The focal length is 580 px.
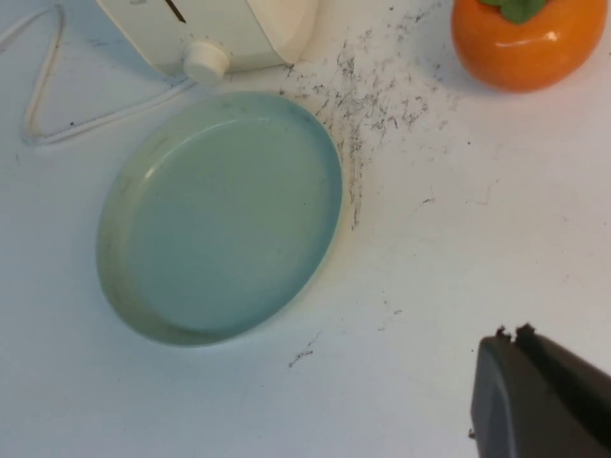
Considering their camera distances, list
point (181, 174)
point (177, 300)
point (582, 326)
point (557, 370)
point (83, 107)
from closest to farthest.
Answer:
point (557, 370), point (582, 326), point (177, 300), point (181, 174), point (83, 107)

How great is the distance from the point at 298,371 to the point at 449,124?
180 millimetres

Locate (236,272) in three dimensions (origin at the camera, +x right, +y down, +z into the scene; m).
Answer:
(-0.046, 0.029, 0.385)

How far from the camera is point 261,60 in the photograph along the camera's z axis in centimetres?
41.4

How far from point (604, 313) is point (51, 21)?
22.38 inches

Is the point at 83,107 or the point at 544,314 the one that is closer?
the point at 544,314

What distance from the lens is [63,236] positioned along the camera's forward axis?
1.521ft

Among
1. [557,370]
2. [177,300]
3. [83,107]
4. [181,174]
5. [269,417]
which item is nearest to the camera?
[557,370]

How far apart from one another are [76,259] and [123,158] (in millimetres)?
91

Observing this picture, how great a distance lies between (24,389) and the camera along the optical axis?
41.7 centimetres

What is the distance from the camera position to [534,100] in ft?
1.166

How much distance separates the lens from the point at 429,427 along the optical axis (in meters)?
0.304

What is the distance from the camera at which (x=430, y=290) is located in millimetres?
333

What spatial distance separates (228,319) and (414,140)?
0.548 feet

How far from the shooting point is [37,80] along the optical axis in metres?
0.561

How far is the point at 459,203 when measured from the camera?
34.7 centimetres

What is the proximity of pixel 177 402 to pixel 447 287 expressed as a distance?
0.602 feet

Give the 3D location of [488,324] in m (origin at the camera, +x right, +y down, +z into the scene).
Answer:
(0.098, 0.051, 0.313)

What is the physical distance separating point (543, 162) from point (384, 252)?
103mm

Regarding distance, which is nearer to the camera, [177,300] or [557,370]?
[557,370]

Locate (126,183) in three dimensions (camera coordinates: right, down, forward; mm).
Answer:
(-139, -35, 445)

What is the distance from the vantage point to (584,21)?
309 mm

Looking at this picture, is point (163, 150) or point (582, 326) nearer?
point (582, 326)
